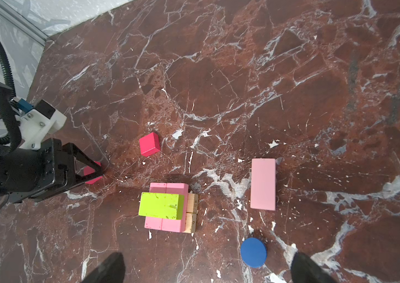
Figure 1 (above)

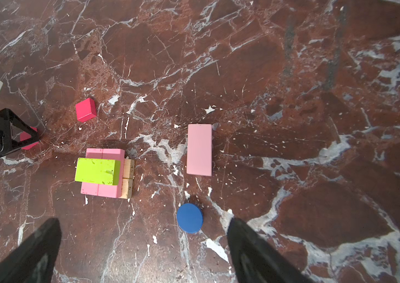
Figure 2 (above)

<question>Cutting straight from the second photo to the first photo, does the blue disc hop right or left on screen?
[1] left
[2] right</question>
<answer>[2] right</answer>
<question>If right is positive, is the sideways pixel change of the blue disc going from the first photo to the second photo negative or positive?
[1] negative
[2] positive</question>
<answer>[1] negative</answer>
